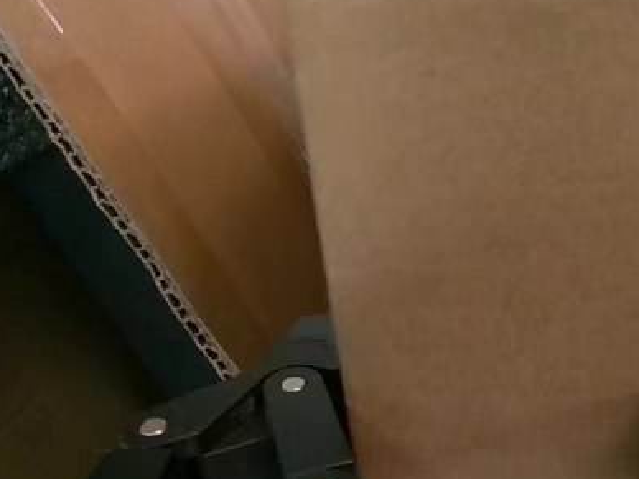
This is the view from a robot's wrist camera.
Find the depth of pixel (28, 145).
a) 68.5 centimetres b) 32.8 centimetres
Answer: b)
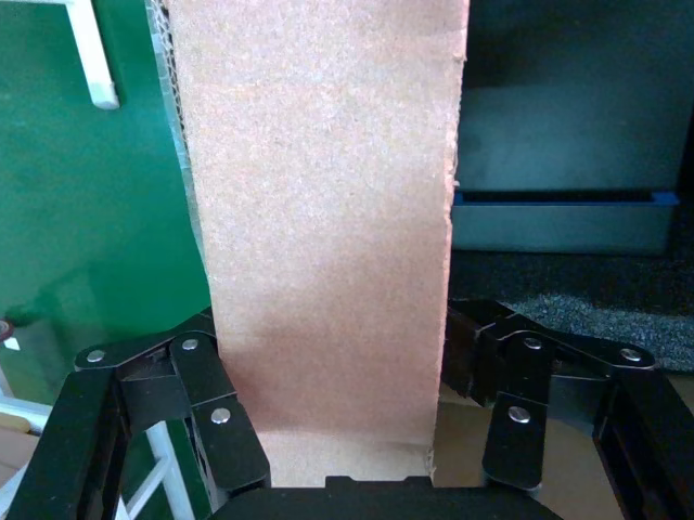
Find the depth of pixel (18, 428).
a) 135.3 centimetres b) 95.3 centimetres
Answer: b)
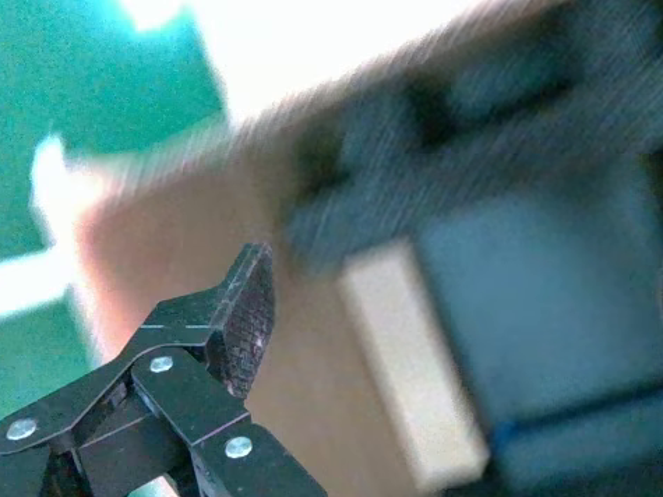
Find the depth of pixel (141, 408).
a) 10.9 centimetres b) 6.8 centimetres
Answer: a)
